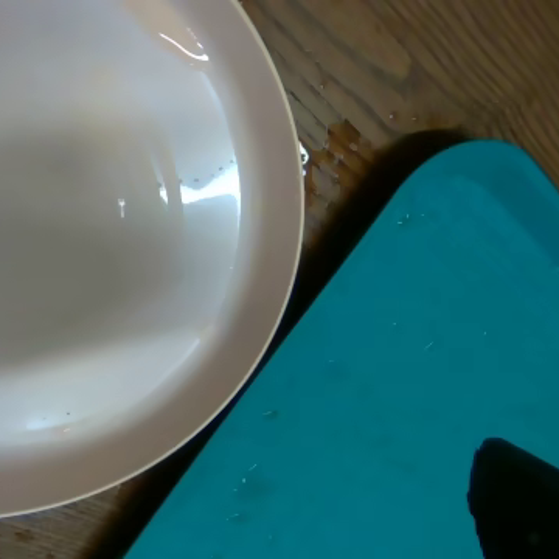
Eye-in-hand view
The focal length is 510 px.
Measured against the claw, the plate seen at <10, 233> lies left.
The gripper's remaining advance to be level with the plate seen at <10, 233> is 0.086 metres.
